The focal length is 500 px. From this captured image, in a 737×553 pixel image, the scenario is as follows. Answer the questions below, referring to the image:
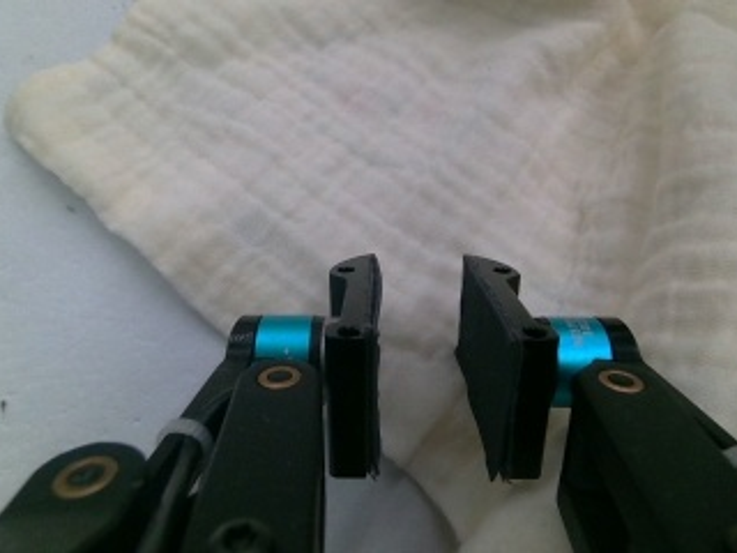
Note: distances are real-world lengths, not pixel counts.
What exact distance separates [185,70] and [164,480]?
0.123 m

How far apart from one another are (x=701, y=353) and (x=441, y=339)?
0.048m

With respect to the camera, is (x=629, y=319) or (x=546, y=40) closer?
(x=629, y=319)

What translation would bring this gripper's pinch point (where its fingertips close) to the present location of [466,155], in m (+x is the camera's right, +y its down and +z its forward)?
(0.013, -0.036, 0.010)

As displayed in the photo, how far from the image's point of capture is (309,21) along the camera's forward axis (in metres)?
0.155

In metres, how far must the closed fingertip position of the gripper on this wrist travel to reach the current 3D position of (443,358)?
0.019

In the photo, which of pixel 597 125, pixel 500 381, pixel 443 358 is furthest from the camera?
pixel 597 125

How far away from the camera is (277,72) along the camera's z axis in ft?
0.476

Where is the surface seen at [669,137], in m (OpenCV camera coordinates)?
(0.071, -0.033, 0.117)

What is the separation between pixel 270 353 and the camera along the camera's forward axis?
76 mm

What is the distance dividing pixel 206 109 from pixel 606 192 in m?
0.106

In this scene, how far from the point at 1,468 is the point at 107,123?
8.7 centimetres

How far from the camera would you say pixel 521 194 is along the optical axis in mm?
114

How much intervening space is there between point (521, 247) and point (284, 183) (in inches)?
2.36

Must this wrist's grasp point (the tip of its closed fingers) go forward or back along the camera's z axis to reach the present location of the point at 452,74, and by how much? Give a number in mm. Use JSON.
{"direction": "forward", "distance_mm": 36}

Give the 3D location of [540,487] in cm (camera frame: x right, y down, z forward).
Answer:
(2.8, 3.5, 8.1)

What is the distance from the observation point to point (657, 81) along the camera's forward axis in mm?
136

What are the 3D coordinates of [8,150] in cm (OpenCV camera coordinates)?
(-9.4, -3.3, 12.9)

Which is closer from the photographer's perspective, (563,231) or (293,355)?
(293,355)

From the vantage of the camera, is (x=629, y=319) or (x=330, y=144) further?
(x=330, y=144)

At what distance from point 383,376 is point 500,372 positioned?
0.109 ft

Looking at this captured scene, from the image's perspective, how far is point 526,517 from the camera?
80 mm

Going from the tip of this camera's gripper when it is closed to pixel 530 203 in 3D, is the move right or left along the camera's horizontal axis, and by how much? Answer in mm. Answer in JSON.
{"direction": "right", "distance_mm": 26}

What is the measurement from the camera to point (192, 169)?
128mm

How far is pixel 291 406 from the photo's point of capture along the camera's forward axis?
0.063 meters

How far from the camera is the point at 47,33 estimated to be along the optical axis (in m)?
0.148

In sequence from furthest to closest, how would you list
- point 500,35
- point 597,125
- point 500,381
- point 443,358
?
1. point 500,35
2. point 597,125
3. point 443,358
4. point 500,381
